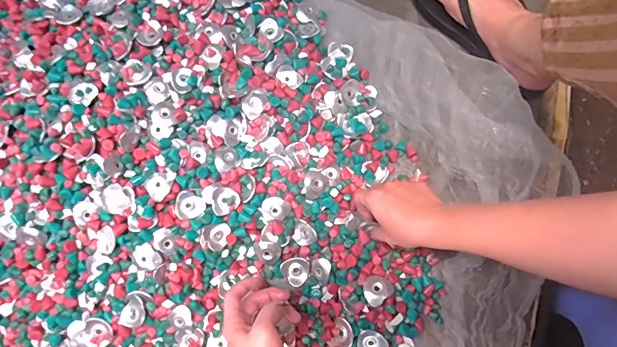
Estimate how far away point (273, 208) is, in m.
0.527
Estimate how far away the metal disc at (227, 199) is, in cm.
51.8
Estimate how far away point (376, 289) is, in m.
0.495
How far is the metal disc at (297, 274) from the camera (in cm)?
52.6
